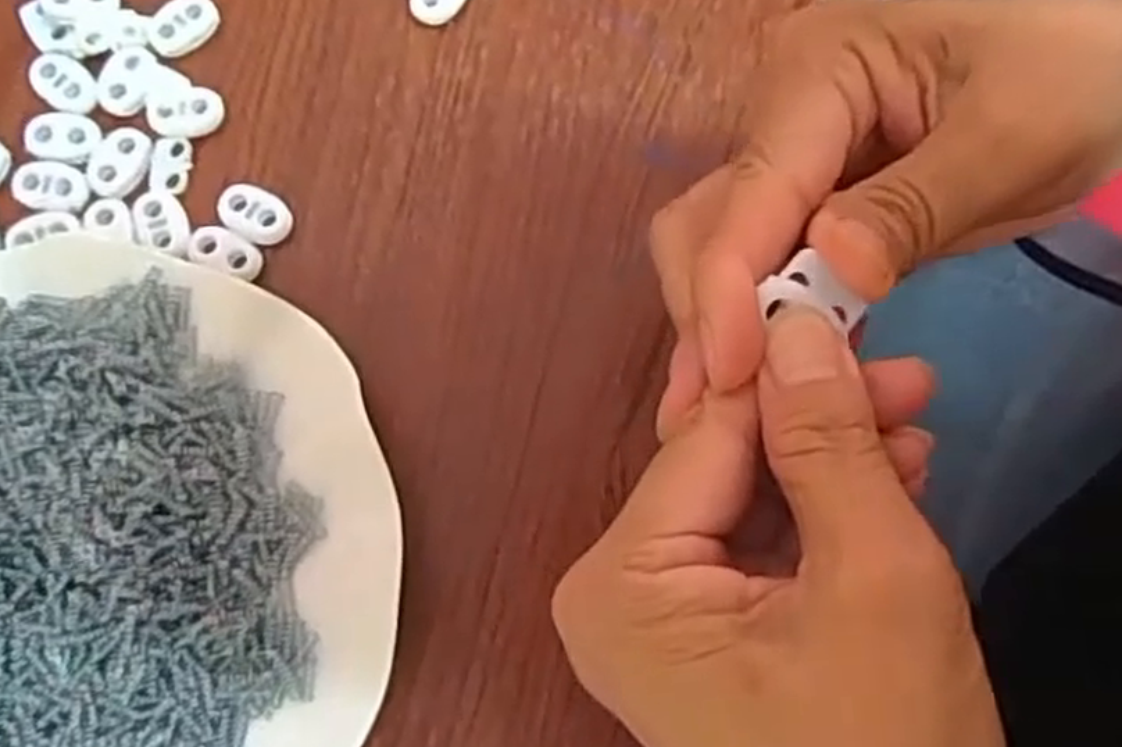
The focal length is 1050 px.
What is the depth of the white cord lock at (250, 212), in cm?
31.6
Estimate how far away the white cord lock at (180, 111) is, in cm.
32.2
